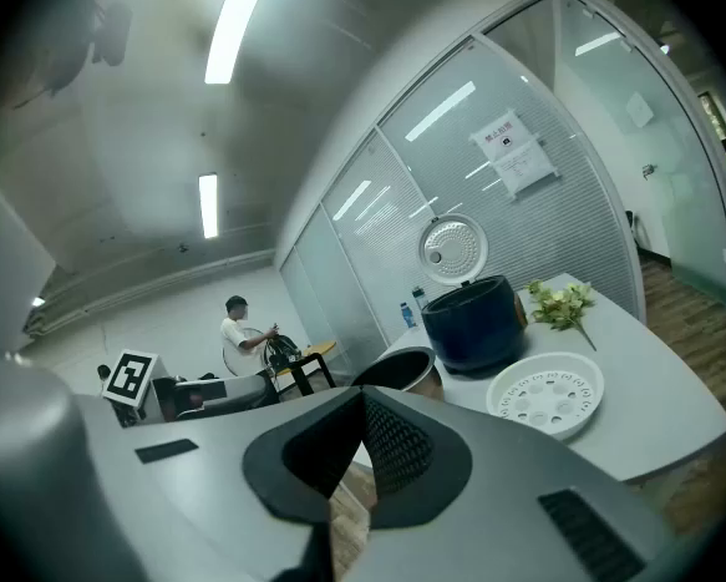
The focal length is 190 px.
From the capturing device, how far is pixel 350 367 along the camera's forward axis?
279.1cm

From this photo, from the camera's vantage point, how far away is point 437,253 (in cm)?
67.9

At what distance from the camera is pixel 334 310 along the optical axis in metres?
2.62

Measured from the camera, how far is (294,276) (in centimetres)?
323.8

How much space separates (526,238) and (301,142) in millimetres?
2617

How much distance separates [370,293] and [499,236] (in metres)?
1.32

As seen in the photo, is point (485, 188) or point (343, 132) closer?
point (485, 188)

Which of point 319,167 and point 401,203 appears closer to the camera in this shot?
point 401,203

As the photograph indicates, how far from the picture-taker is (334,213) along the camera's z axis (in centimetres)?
203.0

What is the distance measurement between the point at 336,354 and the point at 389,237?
7.069ft

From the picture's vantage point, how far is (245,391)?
167mm

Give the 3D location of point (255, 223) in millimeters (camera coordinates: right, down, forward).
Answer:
(-1988, -1262, 3110)

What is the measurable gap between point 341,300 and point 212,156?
270.3cm

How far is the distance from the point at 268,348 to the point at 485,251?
222.2 cm

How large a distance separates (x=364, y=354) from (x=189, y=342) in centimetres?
305.4

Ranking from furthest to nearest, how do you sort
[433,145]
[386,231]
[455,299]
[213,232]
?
[213,232] → [386,231] → [433,145] → [455,299]

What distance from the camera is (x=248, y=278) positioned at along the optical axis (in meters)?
3.35

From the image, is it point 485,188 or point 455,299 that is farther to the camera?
point 485,188

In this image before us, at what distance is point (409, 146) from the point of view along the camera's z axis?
1213mm

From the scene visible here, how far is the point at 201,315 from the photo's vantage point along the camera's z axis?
8.985ft

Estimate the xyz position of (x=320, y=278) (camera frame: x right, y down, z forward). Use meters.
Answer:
(-0.602, -0.178, 2.623)

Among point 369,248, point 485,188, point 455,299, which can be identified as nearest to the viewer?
point 455,299

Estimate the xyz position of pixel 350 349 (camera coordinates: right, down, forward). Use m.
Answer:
(-0.180, 0.847, 2.631)
